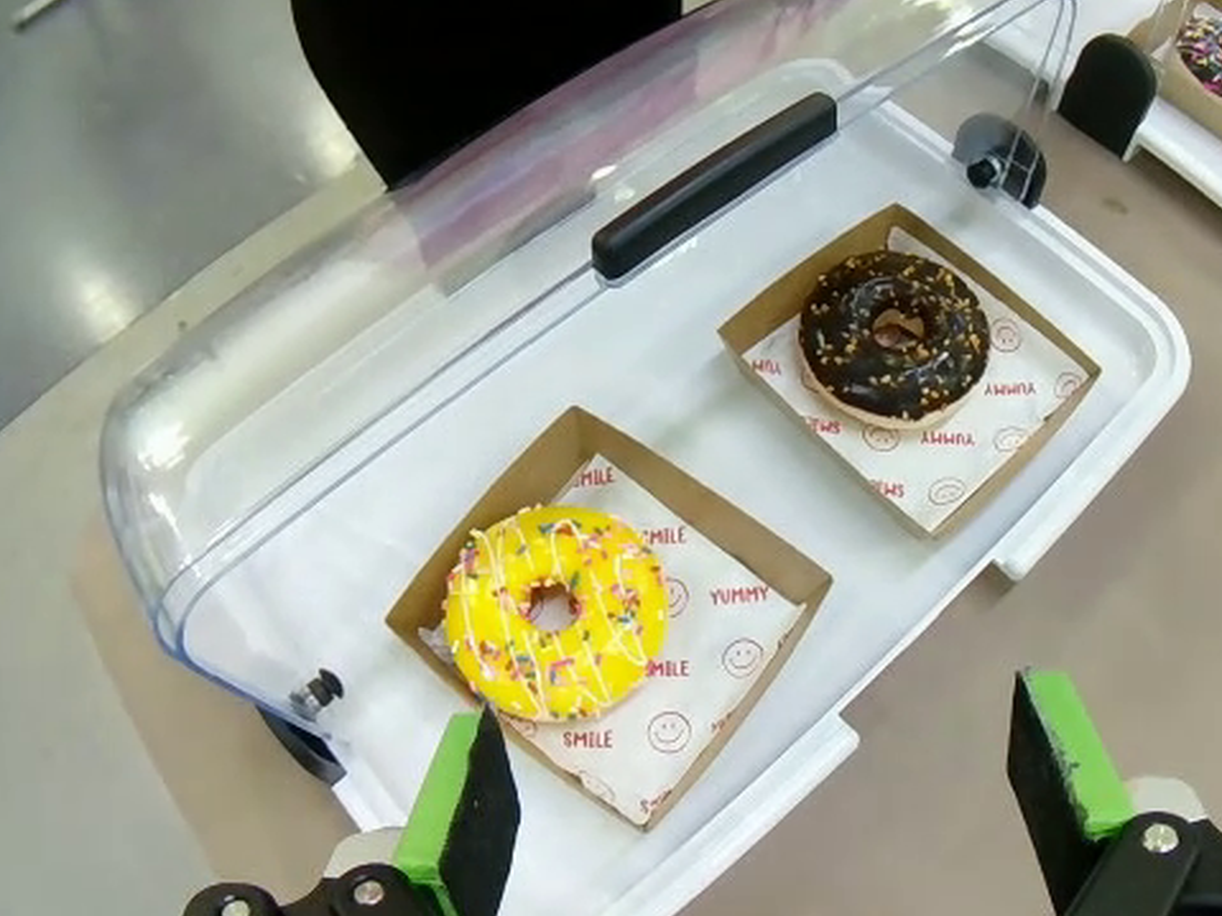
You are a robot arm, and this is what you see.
If a robot asked for the rightmost of the yellow donut located at 534,672 and the chocolate donut located at 891,327 picked the yellow donut located at 534,672, did it make a mistake? yes
If the yellow donut located at 534,672 tows the chocolate donut located at 891,327 behind it, which way is the pair heading in the image, right or left? left
